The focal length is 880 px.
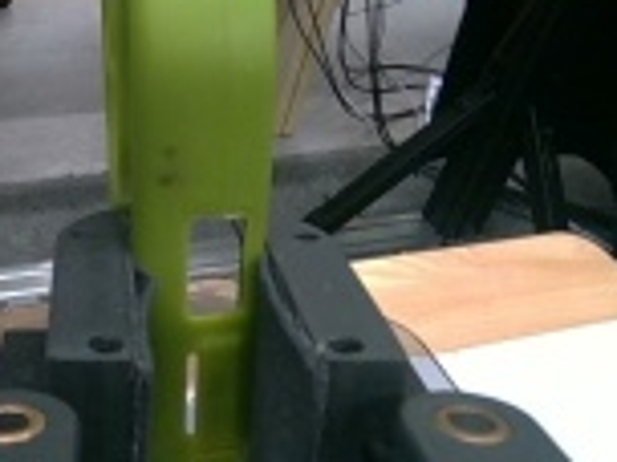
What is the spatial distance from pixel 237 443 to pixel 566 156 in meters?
1.69

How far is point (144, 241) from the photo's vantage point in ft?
0.30

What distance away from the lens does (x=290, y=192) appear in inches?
69.77

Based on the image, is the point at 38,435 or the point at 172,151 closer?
the point at 38,435

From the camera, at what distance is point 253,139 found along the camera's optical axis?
0.09m

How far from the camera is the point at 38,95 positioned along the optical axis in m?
1.76

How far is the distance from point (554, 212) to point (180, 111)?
5.219 feet

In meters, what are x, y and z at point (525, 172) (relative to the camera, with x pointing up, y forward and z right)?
(0.101, 1.638, 0.357)

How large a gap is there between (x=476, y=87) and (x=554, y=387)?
110.9cm

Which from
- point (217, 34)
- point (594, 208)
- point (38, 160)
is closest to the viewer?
point (217, 34)

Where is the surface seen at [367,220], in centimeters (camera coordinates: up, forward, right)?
(1.9, 172.6, 10.0)

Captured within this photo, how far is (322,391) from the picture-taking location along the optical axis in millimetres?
79

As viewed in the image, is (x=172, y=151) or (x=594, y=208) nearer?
(x=172, y=151)

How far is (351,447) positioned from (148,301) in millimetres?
25

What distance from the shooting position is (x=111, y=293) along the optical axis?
8.5 centimetres

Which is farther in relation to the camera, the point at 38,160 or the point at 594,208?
the point at 594,208

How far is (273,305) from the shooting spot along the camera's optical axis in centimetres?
8.9

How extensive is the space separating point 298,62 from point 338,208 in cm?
34.3

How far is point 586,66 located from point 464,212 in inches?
12.64

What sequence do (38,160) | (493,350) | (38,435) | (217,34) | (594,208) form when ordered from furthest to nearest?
(594,208) > (38,160) > (493,350) > (217,34) > (38,435)

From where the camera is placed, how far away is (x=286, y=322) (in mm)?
86

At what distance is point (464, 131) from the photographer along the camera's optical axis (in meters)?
1.61

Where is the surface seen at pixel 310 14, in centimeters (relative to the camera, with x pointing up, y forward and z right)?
(40.5, 169.0, -0.4)
